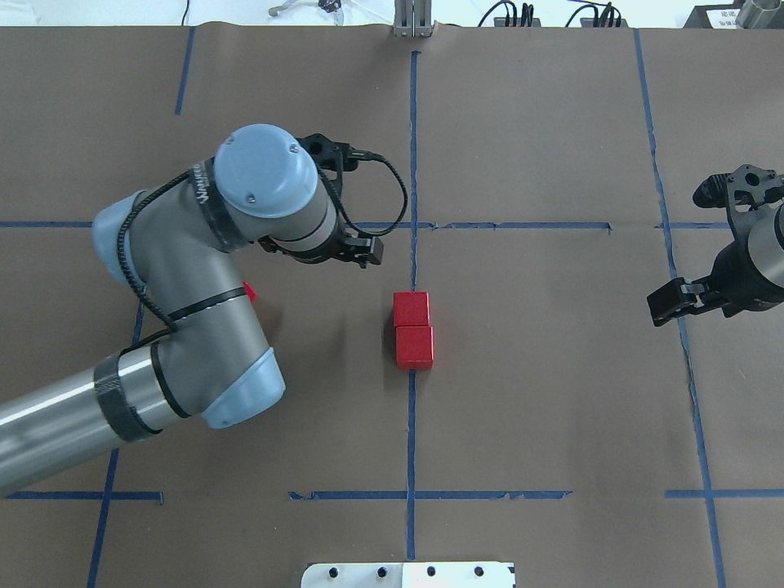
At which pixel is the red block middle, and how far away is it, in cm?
(410, 307), 79.5 cm
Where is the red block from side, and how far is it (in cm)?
(414, 344), 77.9 cm
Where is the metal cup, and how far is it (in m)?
(753, 14), 1.077 m
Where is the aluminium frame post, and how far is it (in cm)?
(412, 18), 99.3 cm
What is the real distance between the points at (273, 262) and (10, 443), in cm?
45.9
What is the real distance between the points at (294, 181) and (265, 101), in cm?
58.9
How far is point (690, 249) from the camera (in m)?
0.890
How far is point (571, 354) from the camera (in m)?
0.823
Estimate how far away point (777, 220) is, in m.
0.487
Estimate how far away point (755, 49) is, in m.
1.027
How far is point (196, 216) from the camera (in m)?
0.482
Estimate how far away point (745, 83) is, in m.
0.996
